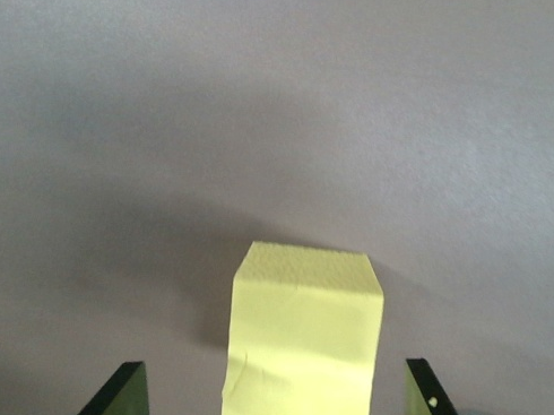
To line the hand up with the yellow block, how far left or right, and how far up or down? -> 11 mm to the right and 14 mm up, roughly.
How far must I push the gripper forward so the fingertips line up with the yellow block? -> 14 mm along the approach axis.
